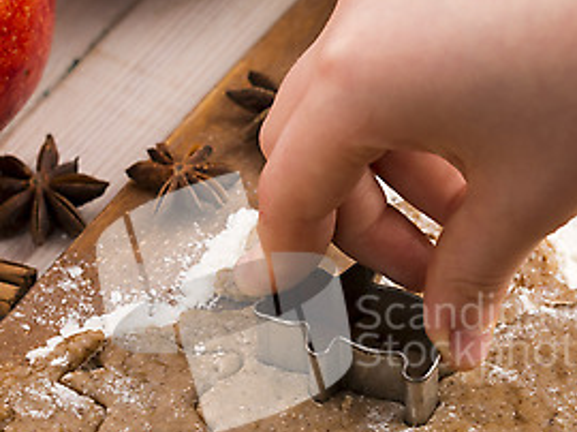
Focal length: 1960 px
Lengthwise, the star anise at (180, 174) comes in at around 0.03 m.
A straight line from the star anise at (180, 174) to the metal cookie cutter at (353, 341) would be 0.08 m long.
From the lens, the star anise at (180, 174) is about 0.51 m away.
